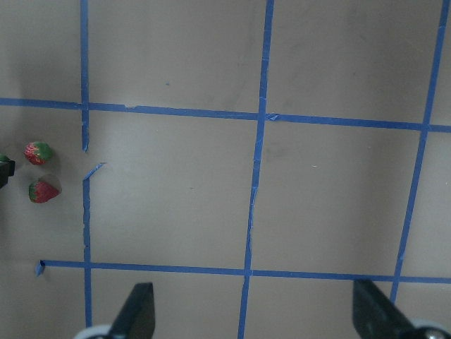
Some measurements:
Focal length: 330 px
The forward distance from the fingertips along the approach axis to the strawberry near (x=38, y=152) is 27.3 cm.
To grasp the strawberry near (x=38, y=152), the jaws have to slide left.
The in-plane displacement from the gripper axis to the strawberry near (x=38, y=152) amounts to 26.2 cm to the left and 5.3 cm up.
